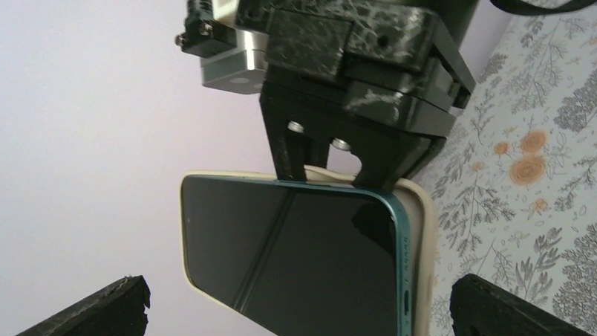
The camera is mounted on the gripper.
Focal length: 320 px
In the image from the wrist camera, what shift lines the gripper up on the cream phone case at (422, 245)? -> right by 4.4 centimetres and up by 0.2 centimetres
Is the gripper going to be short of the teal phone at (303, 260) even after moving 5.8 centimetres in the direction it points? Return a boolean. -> false
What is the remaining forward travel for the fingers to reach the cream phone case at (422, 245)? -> 2.1 centimetres
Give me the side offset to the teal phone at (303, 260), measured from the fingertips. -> right by 0.2 centimetres
